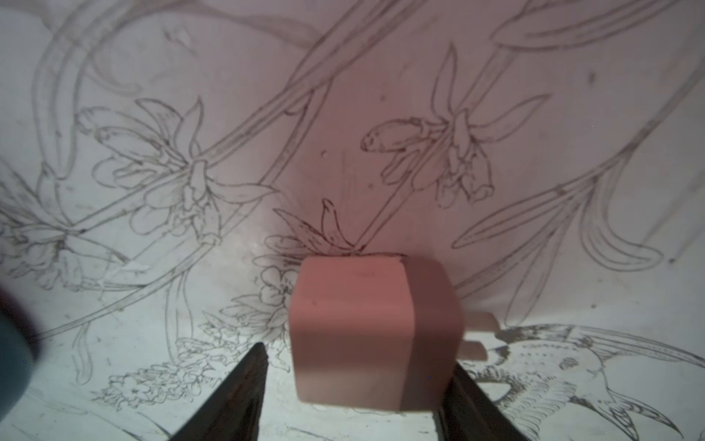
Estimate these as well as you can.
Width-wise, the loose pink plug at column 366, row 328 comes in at 44 millimeters.
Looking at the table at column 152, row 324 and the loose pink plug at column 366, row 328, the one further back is the table.
